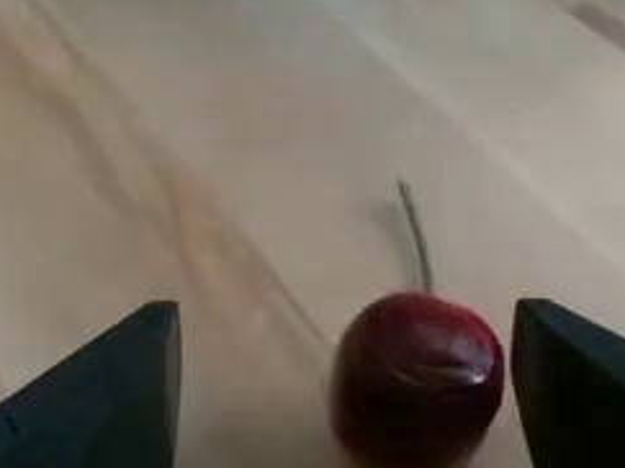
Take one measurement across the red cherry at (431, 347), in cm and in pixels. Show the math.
Actual span ≈ 1.9 cm
Endpoints: (356, 318), (502, 374)
Span in the image = √((502 - 356)² + (374 - 318)²) = 156 px
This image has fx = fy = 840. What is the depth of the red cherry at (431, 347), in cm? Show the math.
Distance from the camera = focal length × actual span / span in the image = 840 × 1.9 / 156 = 10.2 cm
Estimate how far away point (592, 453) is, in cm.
8.4
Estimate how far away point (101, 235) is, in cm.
13.9
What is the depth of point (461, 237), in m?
0.137
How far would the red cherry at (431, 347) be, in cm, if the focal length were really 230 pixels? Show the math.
Distance from the camera = focal length × actual span / span in the image = 230 × 1.9 / 156 = 2.8 cm
